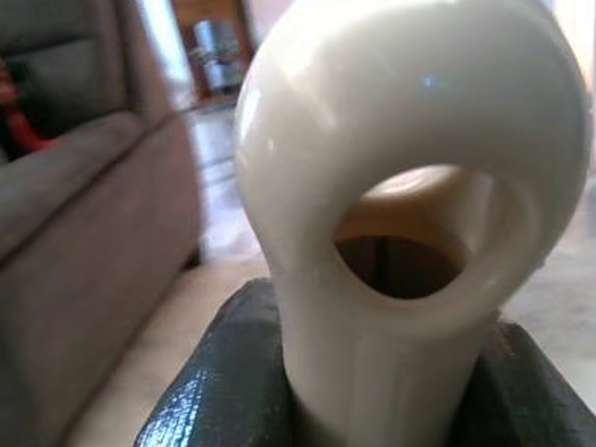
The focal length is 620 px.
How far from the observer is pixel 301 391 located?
0.217ft

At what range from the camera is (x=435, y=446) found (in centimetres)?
7.0

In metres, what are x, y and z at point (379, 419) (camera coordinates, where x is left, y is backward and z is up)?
(-0.009, -0.064, -0.021)

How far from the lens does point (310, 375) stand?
0.209ft

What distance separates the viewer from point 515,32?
3.00 inches

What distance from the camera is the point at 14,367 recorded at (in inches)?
39.25

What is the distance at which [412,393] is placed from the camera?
0.062 m

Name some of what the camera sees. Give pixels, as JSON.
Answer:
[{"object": "hand brush handle", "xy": [406, 184]}]

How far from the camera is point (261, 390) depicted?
0.065 meters

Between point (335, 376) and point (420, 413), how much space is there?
0.034 feet

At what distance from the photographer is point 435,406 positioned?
0.064 m

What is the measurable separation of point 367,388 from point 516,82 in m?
0.042

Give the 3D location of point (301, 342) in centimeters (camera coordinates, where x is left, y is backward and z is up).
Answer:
(0.0, -6.2, -1.2)
